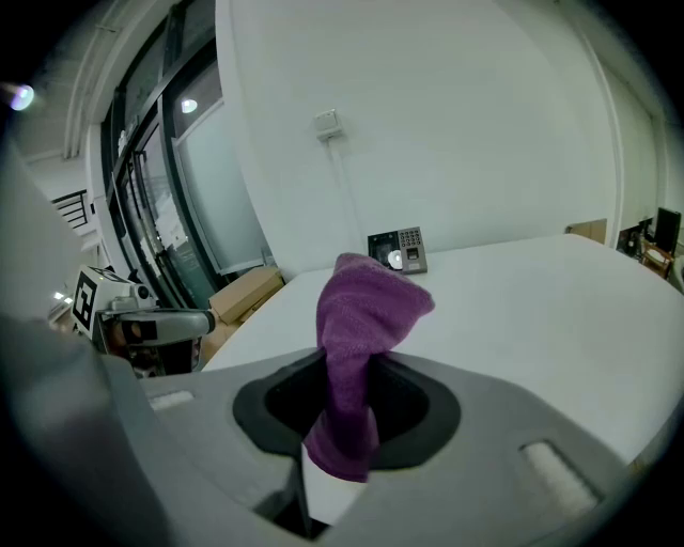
Work out how far the purple cloth at pixel 357,341 is from the surface at 344,218. -> Best guess: 54.6 cm.
The surface at 314,162 closer than the surface at 393,298? Answer yes or no. -> no
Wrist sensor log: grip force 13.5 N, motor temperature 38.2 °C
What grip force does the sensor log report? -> 13.5 N
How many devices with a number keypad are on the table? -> There is one device with a keypad.
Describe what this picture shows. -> A gripper holds a bunched-up purple cloth over a white table, with a keypad device near a white wall and glass doors off to the left.
